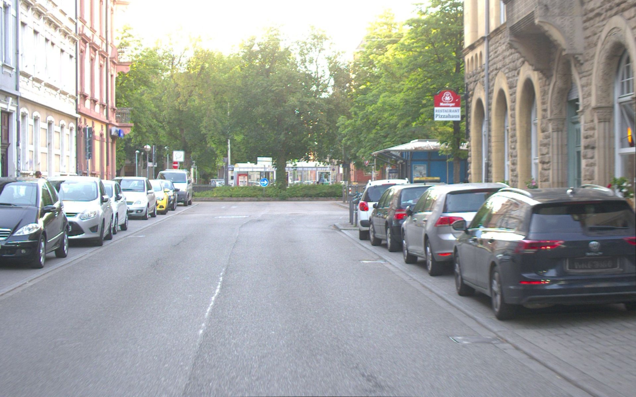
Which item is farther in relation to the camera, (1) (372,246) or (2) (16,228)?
(1) (372,246)

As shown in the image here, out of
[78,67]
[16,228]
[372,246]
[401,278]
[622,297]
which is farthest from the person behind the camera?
[78,67]

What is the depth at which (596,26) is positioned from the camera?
21.9 metres

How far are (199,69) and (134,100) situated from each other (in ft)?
29.9

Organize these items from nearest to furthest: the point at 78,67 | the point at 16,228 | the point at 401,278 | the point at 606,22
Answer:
the point at 401,278 < the point at 16,228 < the point at 606,22 < the point at 78,67

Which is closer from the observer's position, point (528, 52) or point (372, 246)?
point (528, 52)

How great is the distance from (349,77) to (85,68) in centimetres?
2903

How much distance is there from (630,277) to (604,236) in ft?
1.63

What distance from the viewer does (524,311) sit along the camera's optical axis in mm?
12468

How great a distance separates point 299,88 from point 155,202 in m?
37.7

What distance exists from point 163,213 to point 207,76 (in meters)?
35.5

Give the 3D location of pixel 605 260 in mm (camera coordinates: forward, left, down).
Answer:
(11773, -3003, 685)

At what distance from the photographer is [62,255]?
2318 centimetres

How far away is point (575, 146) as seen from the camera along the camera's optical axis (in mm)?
24538

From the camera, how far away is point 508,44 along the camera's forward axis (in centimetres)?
3016

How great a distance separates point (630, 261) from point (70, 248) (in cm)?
1338

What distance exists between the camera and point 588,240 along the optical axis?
1178cm

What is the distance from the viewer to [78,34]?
5049 centimetres

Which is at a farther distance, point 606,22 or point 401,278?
point 606,22

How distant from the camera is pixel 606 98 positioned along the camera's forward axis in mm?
21455

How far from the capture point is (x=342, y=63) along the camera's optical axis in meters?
78.9

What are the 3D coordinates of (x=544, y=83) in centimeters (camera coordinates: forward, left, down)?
(2618, -528, -256)

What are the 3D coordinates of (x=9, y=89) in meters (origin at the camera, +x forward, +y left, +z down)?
(36.65, 9.91, -3.36)
